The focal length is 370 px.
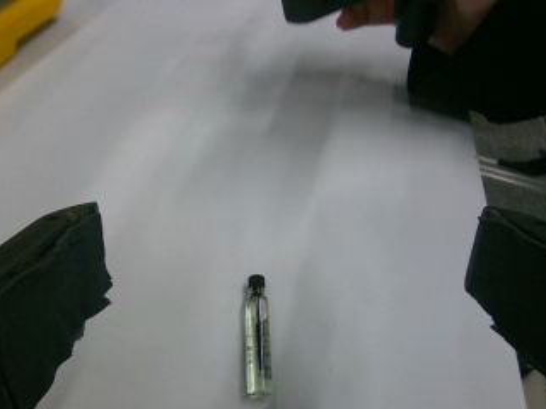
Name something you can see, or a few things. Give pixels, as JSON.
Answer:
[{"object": "small clear glass vial", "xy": [256, 339]}]

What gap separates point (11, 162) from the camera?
0.21 m

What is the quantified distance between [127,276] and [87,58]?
20.4 centimetres

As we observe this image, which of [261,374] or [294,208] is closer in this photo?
[261,374]

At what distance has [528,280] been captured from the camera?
79 mm

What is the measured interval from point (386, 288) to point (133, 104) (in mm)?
204

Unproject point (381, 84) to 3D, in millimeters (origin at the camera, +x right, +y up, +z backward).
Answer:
(89, 100, -312)

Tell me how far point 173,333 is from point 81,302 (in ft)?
0.29

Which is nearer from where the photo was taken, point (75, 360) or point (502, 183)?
point (75, 360)

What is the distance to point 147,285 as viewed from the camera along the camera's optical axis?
0.565 feet

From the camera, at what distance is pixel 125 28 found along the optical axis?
1.061 ft

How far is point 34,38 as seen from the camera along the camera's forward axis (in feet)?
0.97

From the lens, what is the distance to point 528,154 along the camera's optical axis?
1.32 metres

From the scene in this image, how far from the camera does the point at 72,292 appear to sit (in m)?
0.07

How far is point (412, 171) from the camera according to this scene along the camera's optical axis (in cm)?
24.9

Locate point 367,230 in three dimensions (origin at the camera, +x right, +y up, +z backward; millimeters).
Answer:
(53, -15, -211)

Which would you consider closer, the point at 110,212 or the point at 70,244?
the point at 70,244

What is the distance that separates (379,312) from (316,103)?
16.7 centimetres
